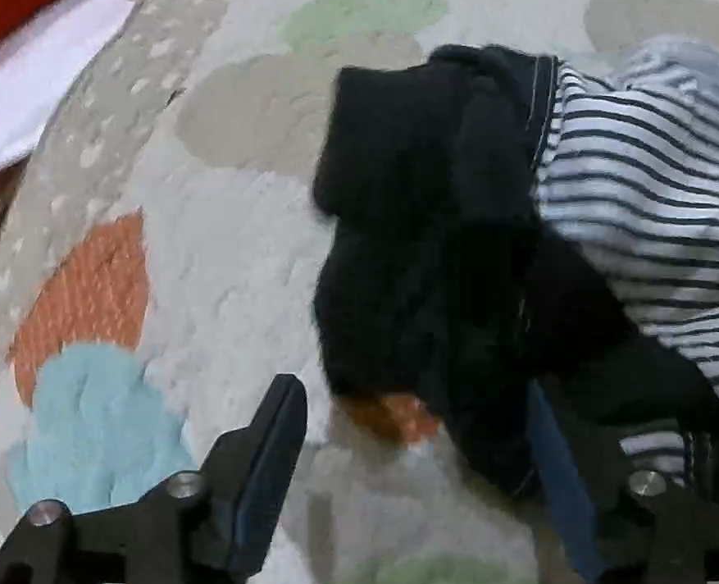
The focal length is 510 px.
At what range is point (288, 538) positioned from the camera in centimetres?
13.2

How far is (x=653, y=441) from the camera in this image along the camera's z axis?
107mm

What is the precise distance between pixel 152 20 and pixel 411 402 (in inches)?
12.69

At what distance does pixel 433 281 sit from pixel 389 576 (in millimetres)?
81

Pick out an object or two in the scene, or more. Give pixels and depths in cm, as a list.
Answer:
- quilted bedspread (224, 130): 22.6 cm

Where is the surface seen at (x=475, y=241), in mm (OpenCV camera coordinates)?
(28, -12, 119)

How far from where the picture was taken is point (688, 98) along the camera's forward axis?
0.12 metres

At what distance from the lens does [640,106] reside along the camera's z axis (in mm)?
122

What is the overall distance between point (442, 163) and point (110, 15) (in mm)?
414

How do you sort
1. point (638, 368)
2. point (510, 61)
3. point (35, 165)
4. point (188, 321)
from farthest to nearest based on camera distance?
point (35, 165)
point (188, 321)
point (510, 61)
point (638, 368)

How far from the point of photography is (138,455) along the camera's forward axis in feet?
0.49

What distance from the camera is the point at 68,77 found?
0.32 m

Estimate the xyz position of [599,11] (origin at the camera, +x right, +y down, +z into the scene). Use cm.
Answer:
(12.3, -14.6, 21.2)

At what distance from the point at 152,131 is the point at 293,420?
19.7 cm

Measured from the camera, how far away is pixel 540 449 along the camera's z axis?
0.10m

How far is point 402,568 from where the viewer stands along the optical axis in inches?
4.78

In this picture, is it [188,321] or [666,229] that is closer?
[666,229]

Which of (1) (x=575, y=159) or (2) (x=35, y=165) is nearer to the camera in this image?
(1) (x=575, y=159)
